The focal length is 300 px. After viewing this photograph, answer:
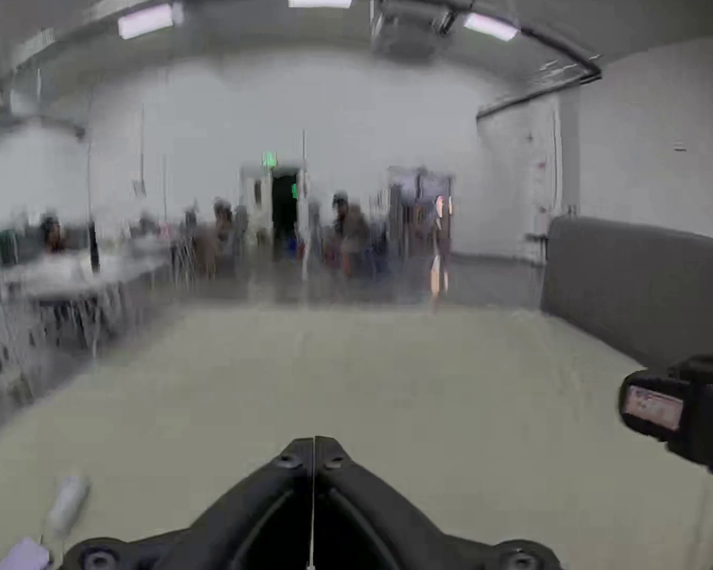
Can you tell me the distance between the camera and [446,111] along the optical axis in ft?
21.909

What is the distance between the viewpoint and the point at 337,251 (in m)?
4.489

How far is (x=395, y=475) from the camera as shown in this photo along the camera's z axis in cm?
45.6

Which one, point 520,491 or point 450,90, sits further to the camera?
point 450,90

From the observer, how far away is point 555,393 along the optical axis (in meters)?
0.699

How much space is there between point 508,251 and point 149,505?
8752 millimetres

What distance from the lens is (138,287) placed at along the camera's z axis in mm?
3907

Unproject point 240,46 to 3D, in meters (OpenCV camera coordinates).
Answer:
(-2.514, -5.902, 5.534)

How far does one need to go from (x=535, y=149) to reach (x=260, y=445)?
9.141 m

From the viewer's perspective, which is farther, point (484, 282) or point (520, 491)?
point (484, 282)

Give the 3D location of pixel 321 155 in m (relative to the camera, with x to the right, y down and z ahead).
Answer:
(-0.723, -3.007, 6.562)

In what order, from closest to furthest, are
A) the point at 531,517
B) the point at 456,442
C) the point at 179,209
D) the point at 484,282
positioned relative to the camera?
1. the point at 531,517
2. the point at 456,442
3. the point at 484,282
4. the point at 179,209

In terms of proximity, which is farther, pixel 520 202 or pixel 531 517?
pixel 520 202

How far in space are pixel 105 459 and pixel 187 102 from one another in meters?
7.962

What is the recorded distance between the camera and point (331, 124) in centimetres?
642.2

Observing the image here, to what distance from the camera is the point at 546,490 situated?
388mm

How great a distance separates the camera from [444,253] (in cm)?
754.4

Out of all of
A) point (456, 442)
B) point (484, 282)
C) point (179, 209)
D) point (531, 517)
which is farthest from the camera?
point (179, 209)

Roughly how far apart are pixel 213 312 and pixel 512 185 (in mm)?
8263

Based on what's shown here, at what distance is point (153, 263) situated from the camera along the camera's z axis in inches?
46.30

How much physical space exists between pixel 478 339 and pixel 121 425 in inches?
45.77

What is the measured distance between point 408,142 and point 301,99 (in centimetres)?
269.7

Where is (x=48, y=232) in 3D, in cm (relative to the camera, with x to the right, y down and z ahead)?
(-255.8, -52.5, 161.4)
